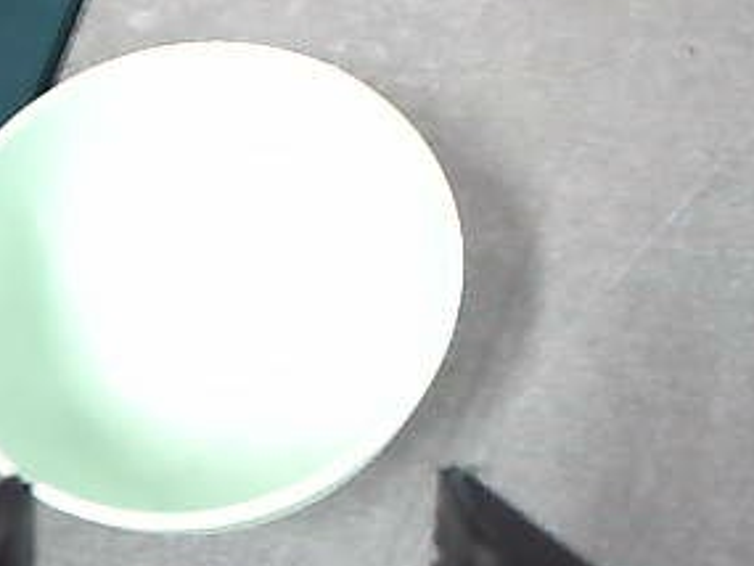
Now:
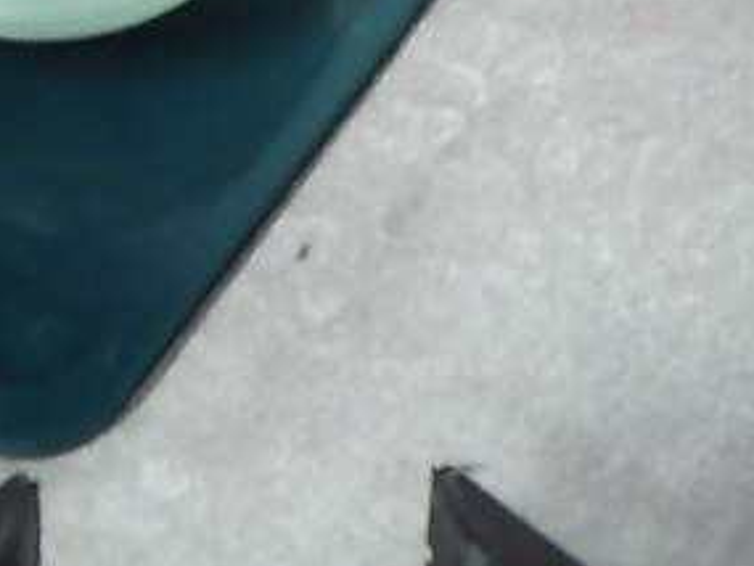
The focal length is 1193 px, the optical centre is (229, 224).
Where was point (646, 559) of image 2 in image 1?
out of view
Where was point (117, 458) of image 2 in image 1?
out of view
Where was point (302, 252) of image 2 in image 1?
out of view
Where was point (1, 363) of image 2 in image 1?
out of view
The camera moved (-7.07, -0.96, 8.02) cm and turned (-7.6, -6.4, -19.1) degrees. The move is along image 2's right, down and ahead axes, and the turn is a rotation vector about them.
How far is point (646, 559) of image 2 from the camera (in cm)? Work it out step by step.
Match in image 1: out of view, so can't triangulate
Depth ≈ 23.6 cm
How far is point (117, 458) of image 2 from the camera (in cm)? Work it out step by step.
Match in image 1: out of view, so can't triangulate
Depth ≈ 25.3 cm
